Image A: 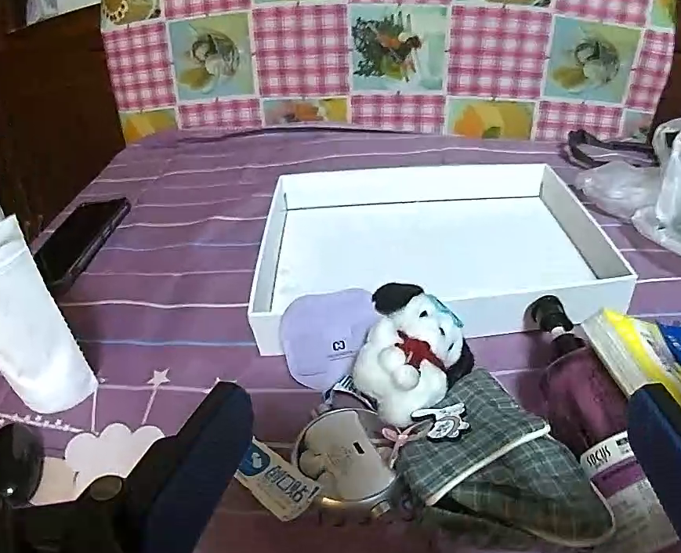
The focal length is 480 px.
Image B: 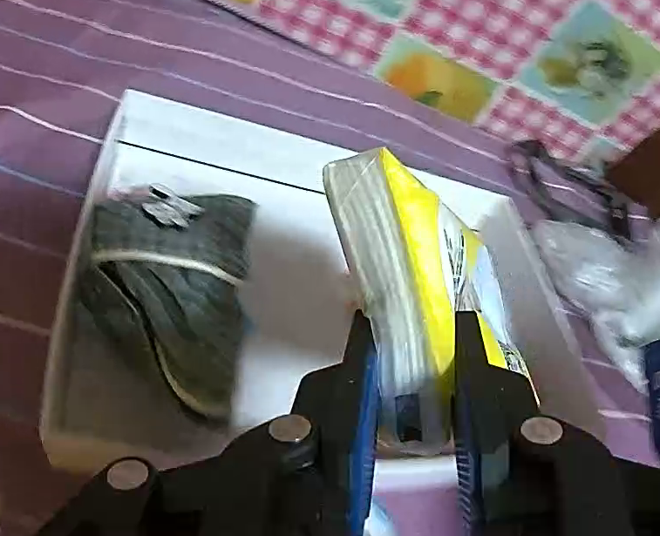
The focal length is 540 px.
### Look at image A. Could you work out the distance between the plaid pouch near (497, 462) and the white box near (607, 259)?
21.6 centimetres

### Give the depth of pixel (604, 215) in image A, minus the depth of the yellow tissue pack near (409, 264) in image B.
31.1 centimetres

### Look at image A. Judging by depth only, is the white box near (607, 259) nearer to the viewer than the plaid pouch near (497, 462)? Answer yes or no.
no

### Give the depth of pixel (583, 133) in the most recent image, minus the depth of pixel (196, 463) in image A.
41.6 centimetres

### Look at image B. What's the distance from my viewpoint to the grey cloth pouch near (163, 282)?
19.8 centimetres

